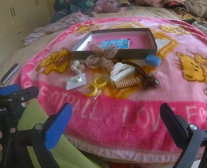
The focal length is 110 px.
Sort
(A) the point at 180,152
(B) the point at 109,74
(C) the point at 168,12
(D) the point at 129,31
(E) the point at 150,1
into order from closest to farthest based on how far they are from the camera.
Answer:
(A) the point at 180,152 < (B) the point at 109,74 < (D) the point at 129,31 < (C) the point at 168,12 < (E) the point at 150,1

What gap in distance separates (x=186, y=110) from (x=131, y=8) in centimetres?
155.7

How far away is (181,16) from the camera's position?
1.025 meters

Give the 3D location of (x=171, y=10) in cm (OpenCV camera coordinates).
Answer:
(98.7, -108.7, 108.3)

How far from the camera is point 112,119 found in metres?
0.226

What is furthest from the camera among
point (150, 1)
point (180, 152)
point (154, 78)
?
point (150, 1)

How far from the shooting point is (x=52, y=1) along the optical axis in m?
2.016

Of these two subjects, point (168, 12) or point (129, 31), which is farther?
point (168, 12)

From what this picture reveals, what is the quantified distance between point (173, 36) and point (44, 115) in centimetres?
61.6

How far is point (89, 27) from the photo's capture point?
27.34 inches

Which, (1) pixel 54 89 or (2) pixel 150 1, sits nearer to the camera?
(1) pixel 54 89

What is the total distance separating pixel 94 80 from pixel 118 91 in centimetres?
7.4

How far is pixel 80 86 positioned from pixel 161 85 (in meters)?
0.215

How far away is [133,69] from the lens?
28.5cm

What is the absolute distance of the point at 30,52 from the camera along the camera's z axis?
68.7cm

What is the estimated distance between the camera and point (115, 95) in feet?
0.875

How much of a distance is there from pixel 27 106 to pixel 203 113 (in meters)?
0.430

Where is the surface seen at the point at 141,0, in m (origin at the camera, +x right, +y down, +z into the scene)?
(0.583, -1.363, 1.282)

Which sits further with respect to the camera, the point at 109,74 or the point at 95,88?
the point at 109,74

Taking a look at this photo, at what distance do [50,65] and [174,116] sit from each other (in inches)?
17.81

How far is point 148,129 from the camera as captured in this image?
0.191m

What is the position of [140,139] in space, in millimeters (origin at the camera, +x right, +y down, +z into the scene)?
(70, 116, 189)

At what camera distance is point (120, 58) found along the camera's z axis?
346 millimetres
